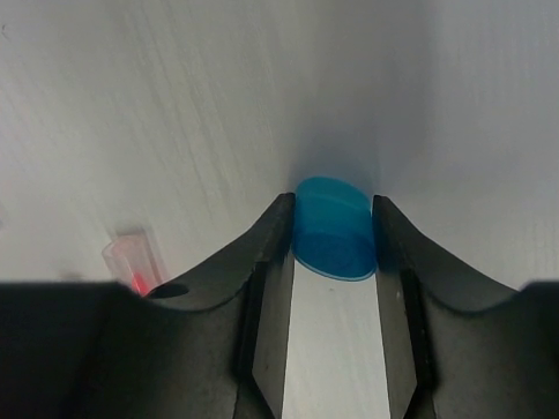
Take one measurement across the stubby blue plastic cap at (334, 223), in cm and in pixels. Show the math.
Physical size ≈ 3.2 cm
Edge pixels: (334, 179), (334, 278)
Size in pixels = 278 - 179 = 99 px
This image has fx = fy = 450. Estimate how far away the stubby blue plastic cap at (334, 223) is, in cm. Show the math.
Depth = focal length × physical size / size in pixels = 450 × 3.2 / 99 = 14.5 cm
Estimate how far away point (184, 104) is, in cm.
13.9
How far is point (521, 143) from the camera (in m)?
0.148
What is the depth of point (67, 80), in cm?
13.4
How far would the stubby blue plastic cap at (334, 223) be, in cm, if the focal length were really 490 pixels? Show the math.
Depth = focal length × physical size / size in pixels = 490 × 3.2 / 99 = 15.8 cm
